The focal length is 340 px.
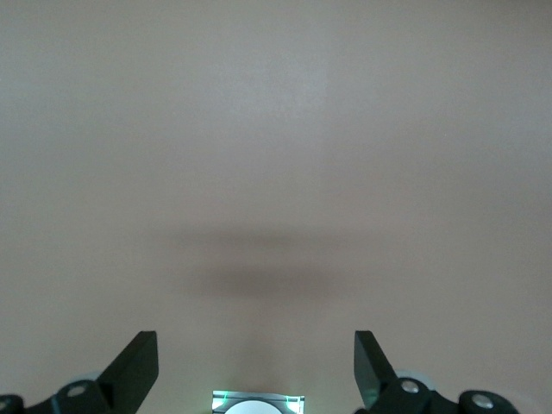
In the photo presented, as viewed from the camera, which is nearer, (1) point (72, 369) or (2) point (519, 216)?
(2) point (519, 216)

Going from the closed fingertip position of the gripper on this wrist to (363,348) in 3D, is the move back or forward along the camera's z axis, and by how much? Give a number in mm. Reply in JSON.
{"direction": "back", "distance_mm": 32}

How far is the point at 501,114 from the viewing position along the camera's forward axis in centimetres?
59.4

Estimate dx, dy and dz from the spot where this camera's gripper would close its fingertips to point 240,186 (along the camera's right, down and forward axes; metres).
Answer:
(-0.061, -0.107, 0.457)

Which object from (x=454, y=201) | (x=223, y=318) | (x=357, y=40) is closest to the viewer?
(x=357, y=40)

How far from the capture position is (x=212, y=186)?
24.47 inches

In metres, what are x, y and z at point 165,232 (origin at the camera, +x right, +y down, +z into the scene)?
(-0.217, 0.041, 0.638)

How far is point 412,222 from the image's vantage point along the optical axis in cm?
63.2

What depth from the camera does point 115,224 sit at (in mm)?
635

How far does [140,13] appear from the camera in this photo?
1.856ft

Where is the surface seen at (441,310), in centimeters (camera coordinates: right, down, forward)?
(32.6, 19.9, 66.6)

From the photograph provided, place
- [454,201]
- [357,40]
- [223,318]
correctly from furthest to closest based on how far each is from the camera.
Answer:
1. [223,318]
2. [454,201]
3. [357,40]

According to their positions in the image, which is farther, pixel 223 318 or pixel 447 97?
pixel 223 318

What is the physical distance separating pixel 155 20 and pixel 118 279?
0.48 m

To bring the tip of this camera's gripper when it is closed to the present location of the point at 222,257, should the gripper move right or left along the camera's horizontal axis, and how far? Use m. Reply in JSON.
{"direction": "left", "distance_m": 0.099}

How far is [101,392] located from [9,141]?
2.269ft

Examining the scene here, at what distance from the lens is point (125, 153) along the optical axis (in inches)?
24.05

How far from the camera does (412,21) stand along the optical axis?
566 mm

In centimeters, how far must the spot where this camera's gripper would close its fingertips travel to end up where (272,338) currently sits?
55.1

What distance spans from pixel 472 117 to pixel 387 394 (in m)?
0.63

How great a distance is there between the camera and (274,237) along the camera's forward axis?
2.097ft

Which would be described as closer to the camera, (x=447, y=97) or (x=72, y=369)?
(x=447, y=97)

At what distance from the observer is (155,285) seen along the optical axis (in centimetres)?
65.8

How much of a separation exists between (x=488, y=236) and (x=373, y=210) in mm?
231

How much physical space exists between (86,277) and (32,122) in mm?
305

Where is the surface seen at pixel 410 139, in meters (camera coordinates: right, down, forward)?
(0.240, -0.130, 0.604)

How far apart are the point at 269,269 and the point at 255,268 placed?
27 mm
